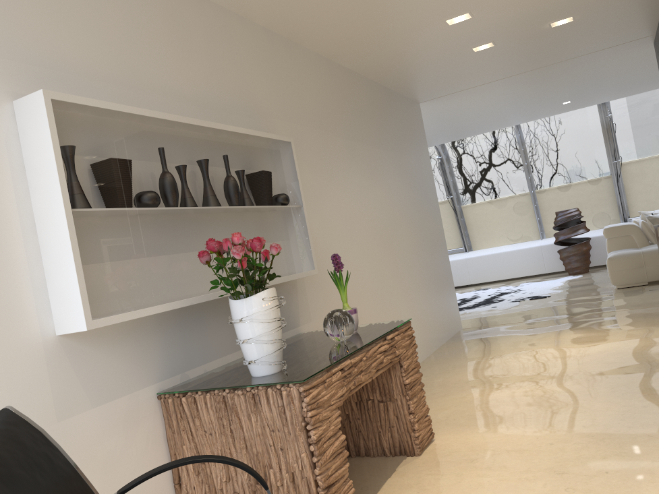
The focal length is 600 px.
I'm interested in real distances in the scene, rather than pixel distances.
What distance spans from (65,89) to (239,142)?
1033 mm

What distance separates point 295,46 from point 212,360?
2.66m

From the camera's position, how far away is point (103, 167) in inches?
96.7

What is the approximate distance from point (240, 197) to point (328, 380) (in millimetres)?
1225

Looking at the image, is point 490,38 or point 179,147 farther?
point 490,38

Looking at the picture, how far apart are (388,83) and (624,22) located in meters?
2.34

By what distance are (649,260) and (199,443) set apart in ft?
24.3

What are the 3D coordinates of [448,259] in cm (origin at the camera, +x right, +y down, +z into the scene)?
(149, 16, 750)

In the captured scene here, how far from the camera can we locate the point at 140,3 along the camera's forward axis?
3104 millimetres

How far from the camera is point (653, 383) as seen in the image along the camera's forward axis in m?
3.91

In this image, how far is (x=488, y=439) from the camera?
347cm

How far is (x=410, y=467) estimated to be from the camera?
3262 mm

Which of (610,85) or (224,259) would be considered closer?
(224,259)

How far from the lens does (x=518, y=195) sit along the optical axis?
12270mm

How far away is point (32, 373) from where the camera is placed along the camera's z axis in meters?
2.20

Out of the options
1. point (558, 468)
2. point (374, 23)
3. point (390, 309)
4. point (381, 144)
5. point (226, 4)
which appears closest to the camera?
point (558, 468)

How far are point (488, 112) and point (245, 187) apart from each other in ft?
21.7

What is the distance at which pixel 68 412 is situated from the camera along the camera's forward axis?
90.7 inches

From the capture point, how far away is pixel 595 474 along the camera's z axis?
2.75m

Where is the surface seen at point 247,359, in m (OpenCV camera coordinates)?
(-0.36, 0.50, 2.65)

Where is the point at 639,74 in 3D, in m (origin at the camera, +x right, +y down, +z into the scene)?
(4.33, -2.41, 8.33)

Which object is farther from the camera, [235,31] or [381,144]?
[381,144]

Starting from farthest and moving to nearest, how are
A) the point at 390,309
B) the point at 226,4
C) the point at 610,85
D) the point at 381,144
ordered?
the point at 610,85
the point at 381,144
the point at 390,309
the point at 226,4
